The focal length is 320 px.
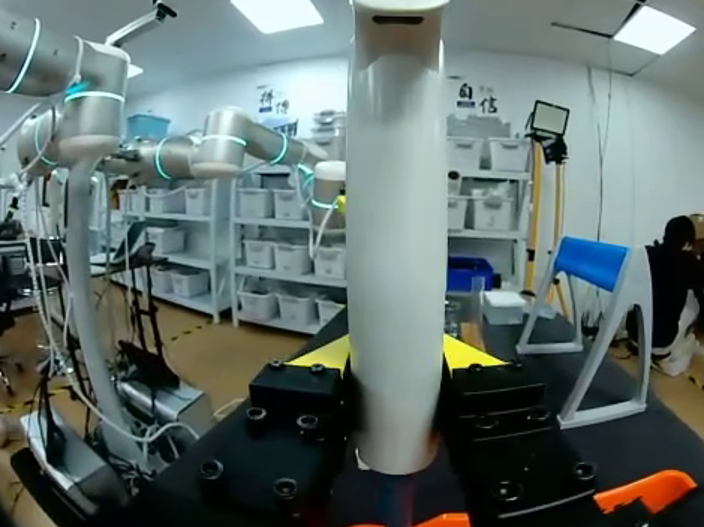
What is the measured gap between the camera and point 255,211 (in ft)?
8.22

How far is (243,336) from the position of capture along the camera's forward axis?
99.87 inches

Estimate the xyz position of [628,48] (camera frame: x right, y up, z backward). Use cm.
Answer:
(229.3, 176.6, -140.4)

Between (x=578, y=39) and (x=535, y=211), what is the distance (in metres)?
1.63

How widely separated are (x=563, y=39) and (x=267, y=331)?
3.60 metres

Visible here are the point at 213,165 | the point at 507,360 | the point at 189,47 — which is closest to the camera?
the point at 507,360

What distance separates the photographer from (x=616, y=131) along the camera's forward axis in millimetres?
1975

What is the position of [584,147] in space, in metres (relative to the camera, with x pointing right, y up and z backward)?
(2.054, 0.990, -2.109)

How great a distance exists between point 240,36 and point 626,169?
3.87 metres

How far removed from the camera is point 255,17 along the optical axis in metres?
1.91

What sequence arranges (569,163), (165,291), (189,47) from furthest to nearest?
(165,291), (189,47), (569,163)

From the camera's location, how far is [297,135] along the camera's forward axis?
284.1 cm

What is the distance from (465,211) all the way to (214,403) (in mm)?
1977

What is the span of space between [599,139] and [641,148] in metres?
0.54

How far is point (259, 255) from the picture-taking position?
2.60 m

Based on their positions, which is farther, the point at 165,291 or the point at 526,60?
the point at 165,291

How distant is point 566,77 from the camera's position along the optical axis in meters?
2.04

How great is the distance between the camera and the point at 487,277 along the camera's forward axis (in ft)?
6.53

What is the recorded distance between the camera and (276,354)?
2278 millimetres

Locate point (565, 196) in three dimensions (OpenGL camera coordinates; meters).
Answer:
(1.835, 0.538, -2.240)

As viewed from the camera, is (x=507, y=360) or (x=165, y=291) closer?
(x=507, y=360)

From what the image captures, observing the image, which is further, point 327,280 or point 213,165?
point 327,280

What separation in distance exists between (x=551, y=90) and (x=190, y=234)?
4054 millimetres
